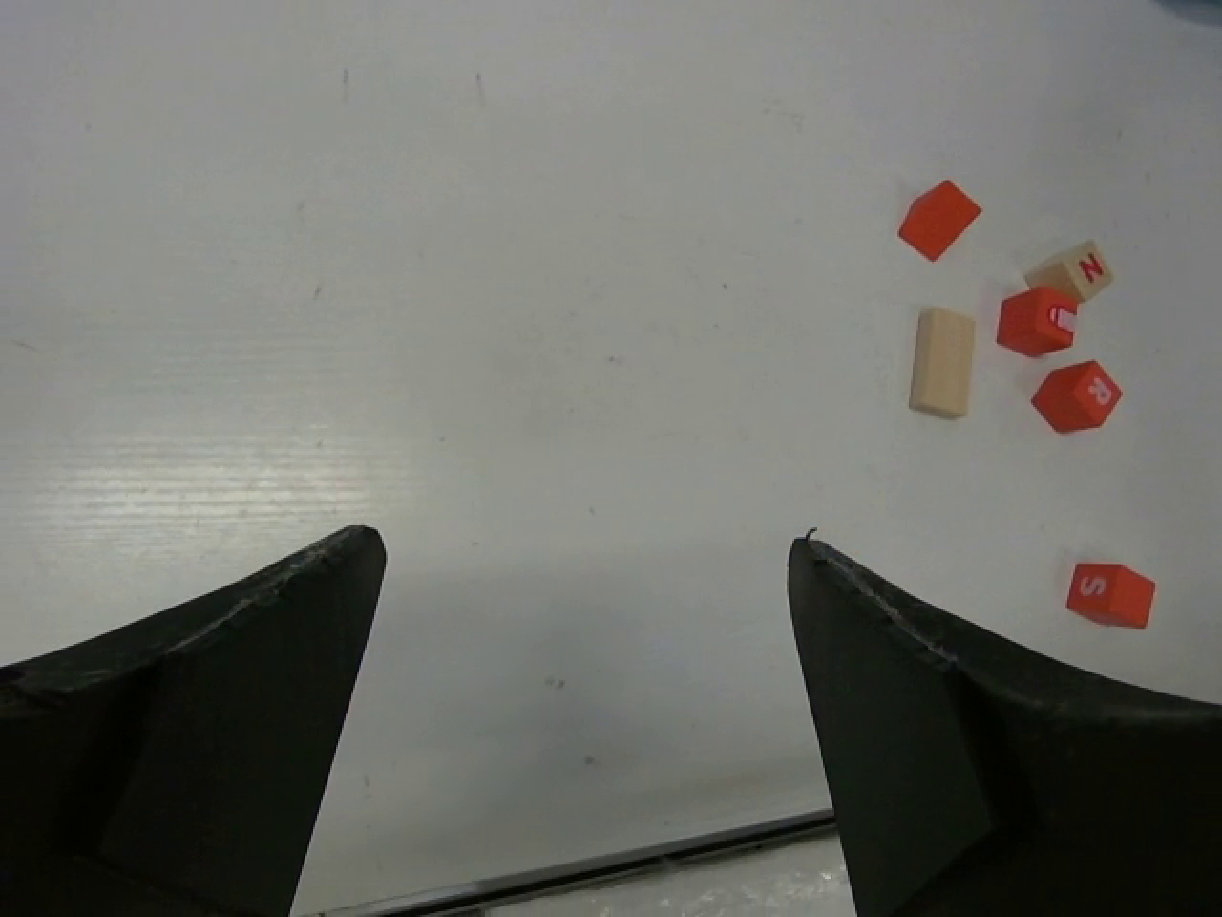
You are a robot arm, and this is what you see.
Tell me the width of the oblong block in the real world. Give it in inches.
Close to 1.3 inches.
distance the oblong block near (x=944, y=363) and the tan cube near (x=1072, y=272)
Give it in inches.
~4.0 inches
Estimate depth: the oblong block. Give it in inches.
16.8 inches from the camera.
